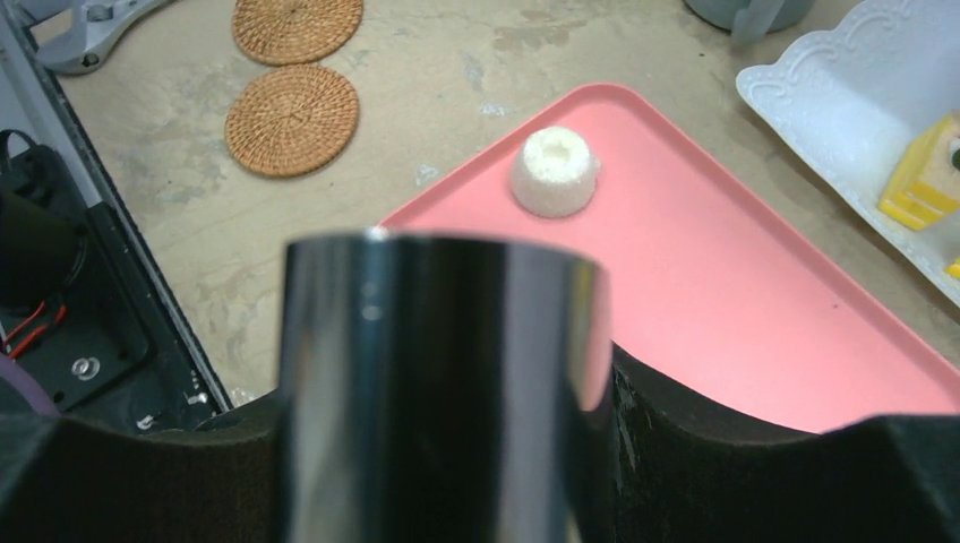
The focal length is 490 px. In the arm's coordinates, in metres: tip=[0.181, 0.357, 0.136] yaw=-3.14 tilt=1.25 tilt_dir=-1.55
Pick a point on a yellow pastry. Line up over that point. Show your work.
Yellow pastry: at (922, 195)
Going straight down, the gripper lands at: (499, 390)
Gap right in the picture ≈ 0.240 m
Gap up in the picture ≈ 0.102 m
Picture right, in the arm's axes = (cos(yaw), sin(yaw)) = (cos(-3.14), sin(-3.14)) = (-1.000, -0.002)
Picture up, in the arm's axes = (-sin(yaw), cos(yaw)) = (0.002, -1.000)
Move = gap right × picture right + gap up × picture up = 0.240 × (-1.000, -0.002) + 0.102 × (0.002, -1.000) = (-0.240, -0.102) m
New position = tip + move = (0.181, 0.357) + (-0.240, -0.102) = (-0.059, 0.255) m
Distance to move = √((-0.240)² + (-0.102)²) = 0.261 m
Already lined up (within 0.02 m)? 0.261 ≥ 0.02, so no
